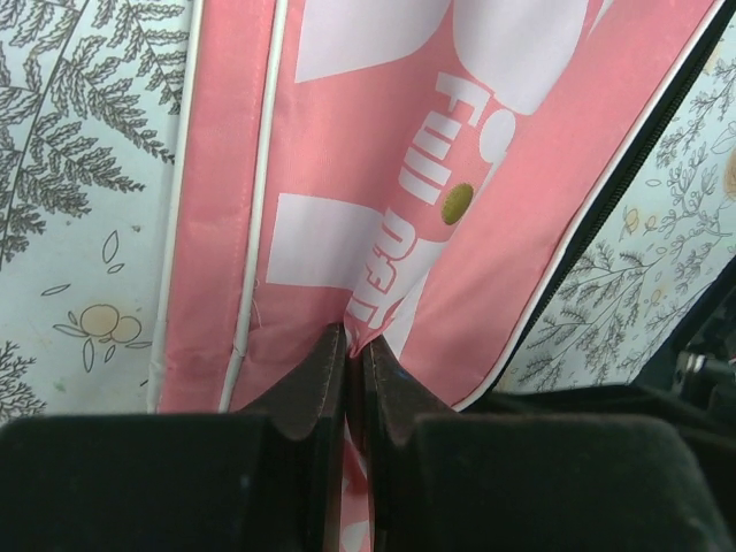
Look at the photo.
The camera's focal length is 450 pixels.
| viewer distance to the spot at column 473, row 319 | 17 cm |
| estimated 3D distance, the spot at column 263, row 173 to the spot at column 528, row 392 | 19 cm |
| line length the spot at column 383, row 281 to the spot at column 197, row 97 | 7 cm |
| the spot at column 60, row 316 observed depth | 12 cm |
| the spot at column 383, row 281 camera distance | 14 cm |
